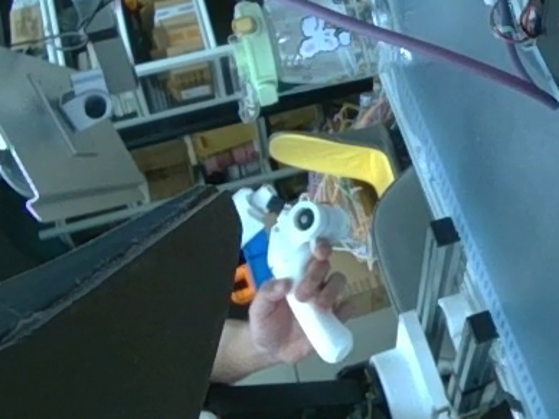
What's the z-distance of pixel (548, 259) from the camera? roughly 70.3 centimeters
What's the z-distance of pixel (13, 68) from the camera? roughly 103.5 centimeters
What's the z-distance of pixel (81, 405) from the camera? roughly 10.6 centimeters
